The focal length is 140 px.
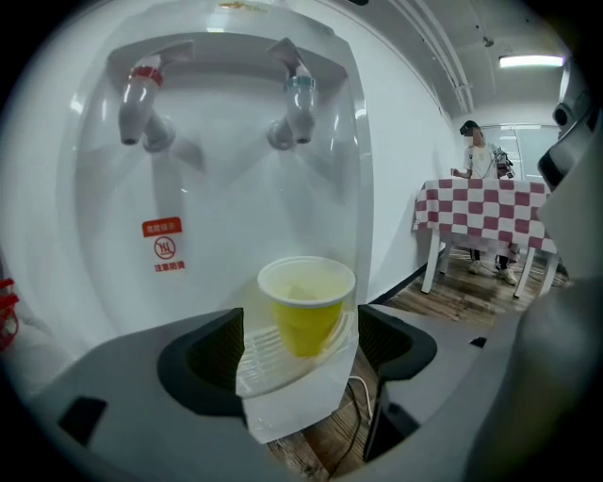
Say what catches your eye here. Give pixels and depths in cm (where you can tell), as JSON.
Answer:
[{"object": "water dispenser", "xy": [217, 235]}, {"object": "white drip tray", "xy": [259, 354]}, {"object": "red tap", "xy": [141, 99]}, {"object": "floor", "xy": [311, 461]}, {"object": "blue-capped tap", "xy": [296, 111], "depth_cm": 7.0}, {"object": "cup", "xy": [306, 315]}]

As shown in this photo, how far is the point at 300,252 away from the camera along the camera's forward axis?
13.7 cm

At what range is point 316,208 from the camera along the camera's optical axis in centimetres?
13.7

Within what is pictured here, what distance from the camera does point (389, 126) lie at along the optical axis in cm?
52.4

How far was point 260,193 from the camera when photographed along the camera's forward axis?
11.1 centimetres

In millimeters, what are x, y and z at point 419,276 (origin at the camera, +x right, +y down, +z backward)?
(968, 297, -964)

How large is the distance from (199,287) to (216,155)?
106 millimetres

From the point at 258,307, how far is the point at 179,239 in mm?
91

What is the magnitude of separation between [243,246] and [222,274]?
30 millimetres

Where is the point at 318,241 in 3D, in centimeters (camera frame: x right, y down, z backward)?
(1.7, 0.1, -14.4)

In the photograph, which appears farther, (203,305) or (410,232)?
(410,232)

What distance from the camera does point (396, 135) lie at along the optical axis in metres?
0.556

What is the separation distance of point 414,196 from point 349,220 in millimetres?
876

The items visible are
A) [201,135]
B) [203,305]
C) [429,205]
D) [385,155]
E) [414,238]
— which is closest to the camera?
[201,135]

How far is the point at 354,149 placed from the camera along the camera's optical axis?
0.130m

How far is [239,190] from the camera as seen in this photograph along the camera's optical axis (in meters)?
0.103

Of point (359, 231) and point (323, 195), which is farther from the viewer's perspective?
point (359, 231)

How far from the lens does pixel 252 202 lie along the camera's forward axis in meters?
0.109
